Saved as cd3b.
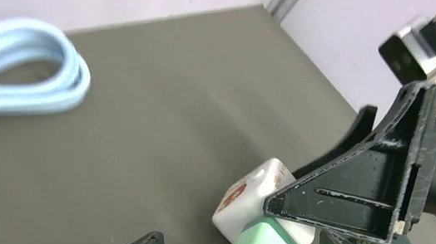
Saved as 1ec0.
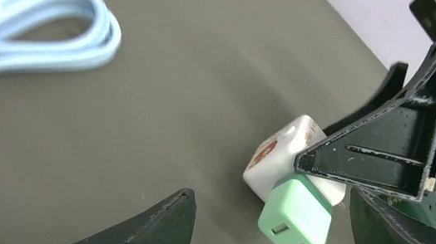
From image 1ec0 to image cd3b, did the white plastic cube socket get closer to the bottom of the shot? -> yes
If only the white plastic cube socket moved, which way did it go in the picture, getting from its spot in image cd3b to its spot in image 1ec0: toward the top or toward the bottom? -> toward the top
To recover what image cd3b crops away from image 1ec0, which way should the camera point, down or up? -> down
